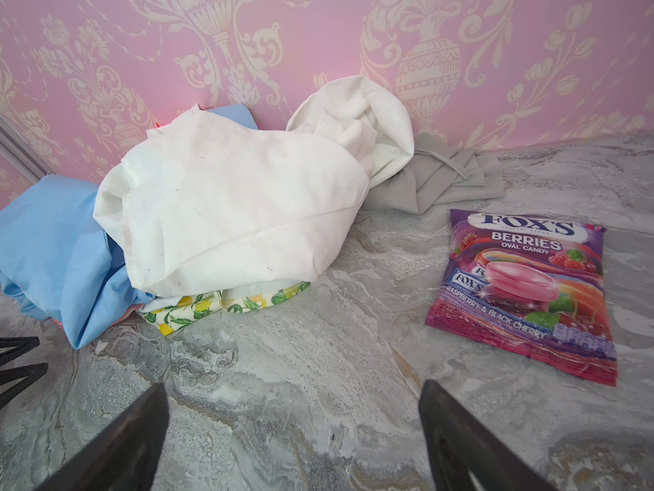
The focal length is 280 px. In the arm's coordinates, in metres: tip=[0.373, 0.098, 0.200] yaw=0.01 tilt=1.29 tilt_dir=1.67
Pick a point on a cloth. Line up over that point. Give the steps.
Cloth: pixel (50, 254)
Spot straight below the gripper: (357, 482)
Gap right in the image ≈ -0.313 m
Gap up in the image ≈ 0.196 m
Image right, in the arm's axes = (cos(yaw), sin(yaw)) = (cos(0.01), sin(0.01)) = (1.000, 0.010)
Image up, in the arm's axes = (-sin(yaw), cos(yaw)) = (-0.010, 1.000)
Move = gap right × image right + gap up × image up = -0.313 × (1.000, 0.010) + 0.196 × (-0.010, 1.000) = (-0.315, 0.193) m
Target = tip + move = (0.373, 0.098) + (-0.315, 0.193) = (0.058, 0.291) m
Distance to move = √((-0.315)² + 0.193²) = 0.369 m
Lined up before the move (within 0.02 m)? 0.369 ≥ 0.02, so no
